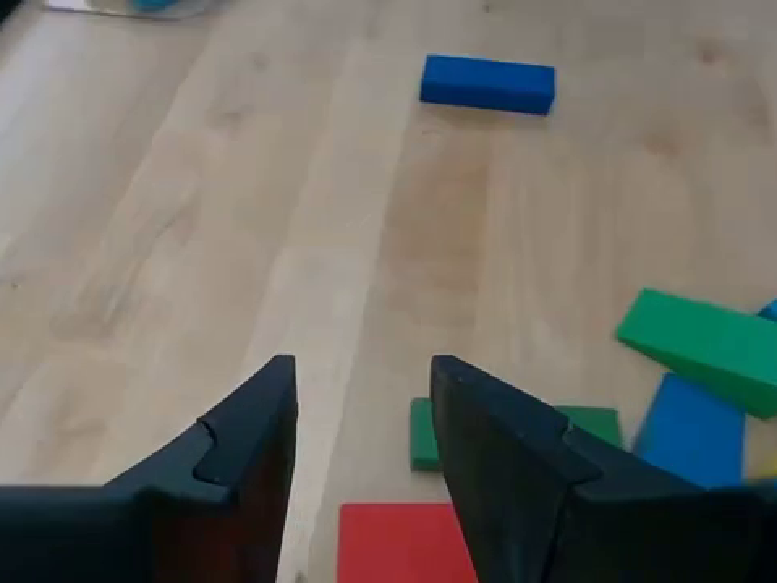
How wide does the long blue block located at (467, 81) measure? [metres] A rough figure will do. The long blue block located at (467, 81): about 0.03m.
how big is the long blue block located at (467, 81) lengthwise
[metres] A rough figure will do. Roughly 0.07m at its longest.
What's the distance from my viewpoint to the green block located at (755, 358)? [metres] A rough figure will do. Estimated at 0.19m.
